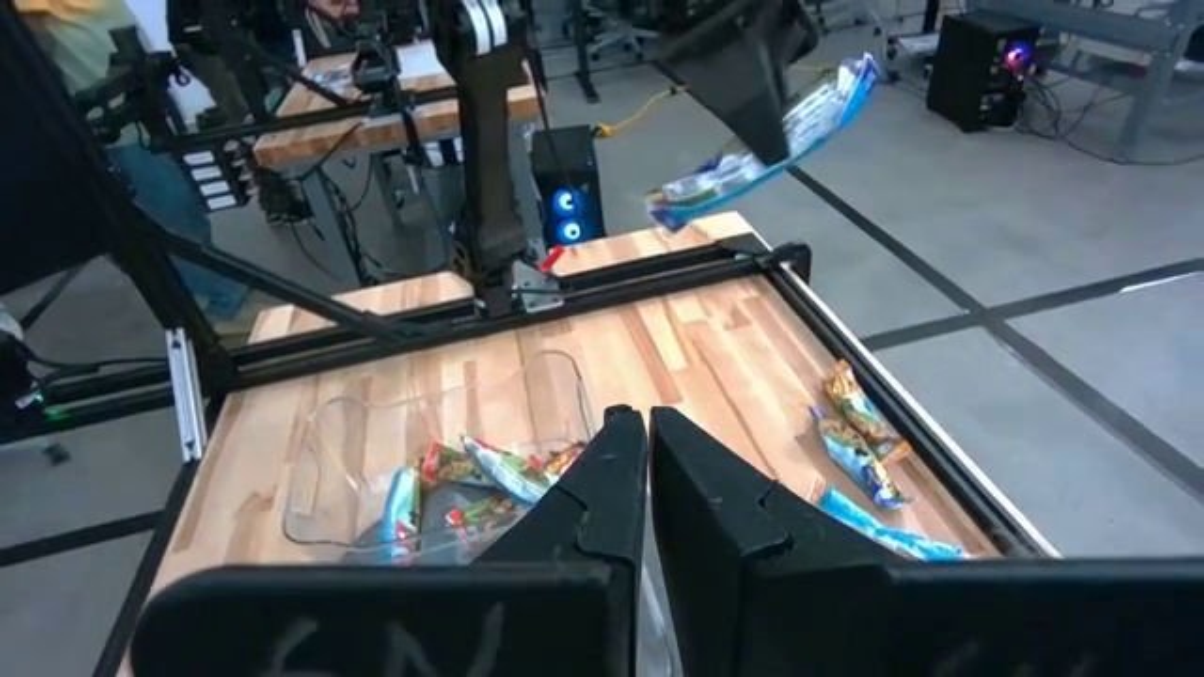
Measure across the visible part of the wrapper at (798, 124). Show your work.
True span: about 13.6 cm
Opposite edges: (658, 223), (877, 70)
Apparent span = sqrt((877 - 658)^2 + (223 - 70)^2) = 267 px
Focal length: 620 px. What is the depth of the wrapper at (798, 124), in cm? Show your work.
Distance from the camera = focal length * true span / apparent span = 620 * 13.6 / 267 = 31.6 cm
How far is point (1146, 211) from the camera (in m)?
2.43
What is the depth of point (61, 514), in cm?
178.0
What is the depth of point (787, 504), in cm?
7.0
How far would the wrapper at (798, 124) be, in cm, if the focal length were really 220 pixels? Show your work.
Distance from the camera = focal length * true span / apparent span = 220 * 13.6 / 267 = 11.2 cm
